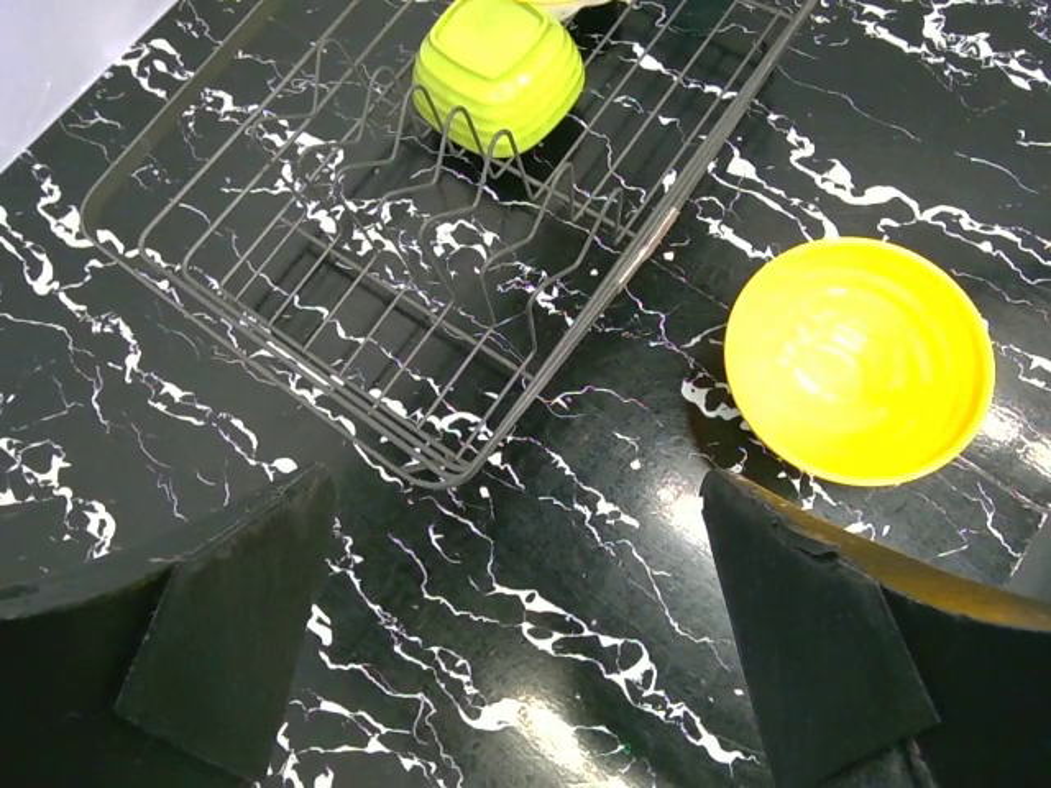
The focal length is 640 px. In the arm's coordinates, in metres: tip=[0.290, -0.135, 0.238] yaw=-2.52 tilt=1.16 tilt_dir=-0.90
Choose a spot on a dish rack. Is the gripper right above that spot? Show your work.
Dish rack: pixel (399, 278)
Going straight down, the gripper lands at: (562, 550)
Gap right in the image ≈ -0.107 m
Gap up in the image ≈ 0.174 m
Image right, in the arm's axes = (cos(yaw), sin(yaw)) = (cos(-2.52), sin(-2.52)) = (-0.813, -0.582)
Image up, in the arm's axes = (-sin(yaw), cos(yaw)) = (0.582, -0.813)
Move = gap right × image right + gap up × image up = -0.107 × (-0.813, -0.582) + 0.174 × (0.582, -0.813) = (0.188, -0.079) m
Target = tip + move = (0.290, -0.135) + (0.188, -0.079) = (0.478, -0.214) m
Distance to move = √(0.188² + (-0.079)²) = 0.204 m
Lined up (within 0.02 m)? 0.204 ≥ 0.02, so no
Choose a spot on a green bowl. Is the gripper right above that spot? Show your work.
Green bowl: pixel (495, 58)
Going straight down, the gripper lands at: (562, 550)
Gap right in the image ≈ -0.036 m
Gap up in the image ≈ 0.279 m
Image right, in the arm's axes = (cos(yaw), sin(yaw)) = (cos(-2.52), sin(-2.52)) = (-0.813, -0.582)
Image up, in the arm's axes = (-sin(yaw), cos(yaw)) = (0.582, -0.813)
Move = gap right × image right + gap up × image up = -0.036 × (-0.813, -0.582) + 0.279 × (0.582, -0.813) = (0.192, -0.206) m
Target = tip + move = (0.290, -0.135) + (0.192, -0.206) = (0.482, -0.341) m
Distance to move = √(0.192² + (-0.206)²) = 0.282 m
Lined up (within 0.02 m)? 0.282 ≥ 0.02, so no
